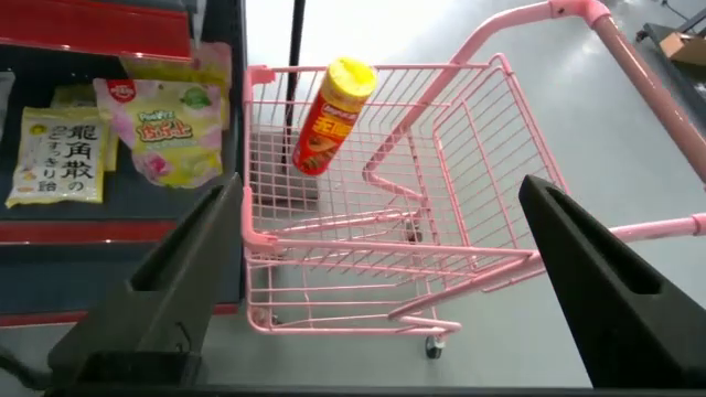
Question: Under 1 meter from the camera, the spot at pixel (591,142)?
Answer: no

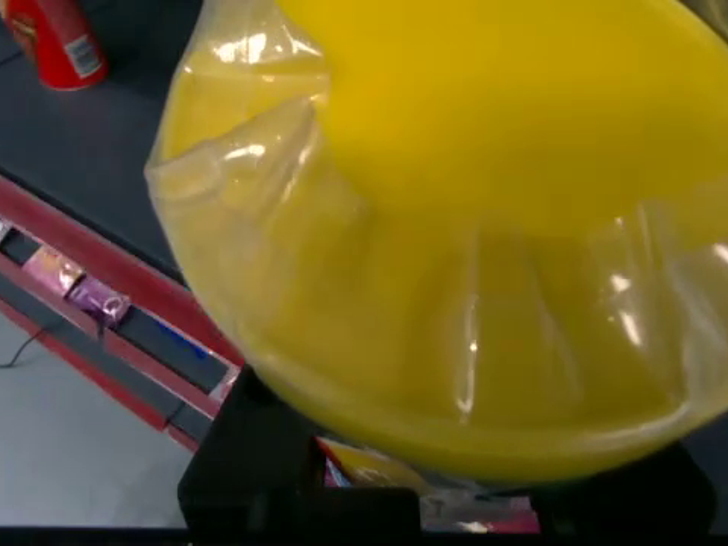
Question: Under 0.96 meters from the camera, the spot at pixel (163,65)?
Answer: yes

